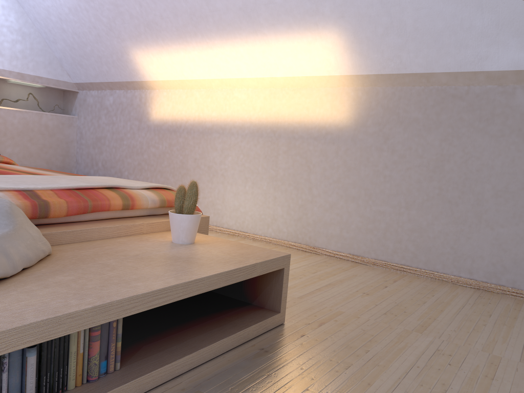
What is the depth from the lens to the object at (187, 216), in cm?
197.4
